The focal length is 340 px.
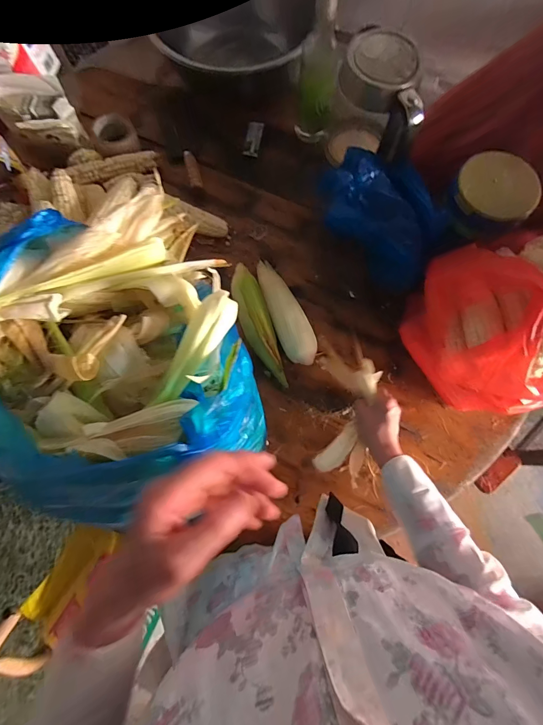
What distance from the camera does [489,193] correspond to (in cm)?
52.2

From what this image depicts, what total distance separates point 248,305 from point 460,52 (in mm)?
987

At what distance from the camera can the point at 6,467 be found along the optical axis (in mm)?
297

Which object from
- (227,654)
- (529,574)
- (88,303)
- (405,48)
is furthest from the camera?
(529,574)

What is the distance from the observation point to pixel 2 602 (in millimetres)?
1221

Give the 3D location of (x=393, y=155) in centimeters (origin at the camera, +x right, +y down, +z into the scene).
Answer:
(21.2, -35.9, 59.9)

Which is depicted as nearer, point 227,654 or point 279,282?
point 227,654

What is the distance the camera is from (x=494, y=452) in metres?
0.623

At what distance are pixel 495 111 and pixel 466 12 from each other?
551mm

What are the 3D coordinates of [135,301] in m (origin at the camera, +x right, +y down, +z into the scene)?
(-0.155, -0.069, 0.391)

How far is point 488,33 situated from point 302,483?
47.62 inches

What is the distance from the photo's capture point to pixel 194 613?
406 millimetres

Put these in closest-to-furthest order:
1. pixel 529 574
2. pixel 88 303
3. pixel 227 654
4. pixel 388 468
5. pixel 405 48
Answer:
pixel 227 654
pixel 88 303
pixel 388 468
pixel 405 48
pixel 529 574

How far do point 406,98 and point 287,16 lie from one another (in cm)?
49.3

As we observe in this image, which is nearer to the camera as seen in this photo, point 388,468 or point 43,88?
point 388,468

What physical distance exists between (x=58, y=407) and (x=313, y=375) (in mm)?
420

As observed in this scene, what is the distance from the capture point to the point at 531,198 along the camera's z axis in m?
0.520

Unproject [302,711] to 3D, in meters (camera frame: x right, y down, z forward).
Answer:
(0.017, 0.189, 0.187)

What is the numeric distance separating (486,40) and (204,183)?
2.801ft

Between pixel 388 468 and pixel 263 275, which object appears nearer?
pixel 388 468

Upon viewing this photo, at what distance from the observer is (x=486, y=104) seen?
622mm

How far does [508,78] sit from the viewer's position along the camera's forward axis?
59.0cm

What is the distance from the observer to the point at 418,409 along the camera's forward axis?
62.9 cm
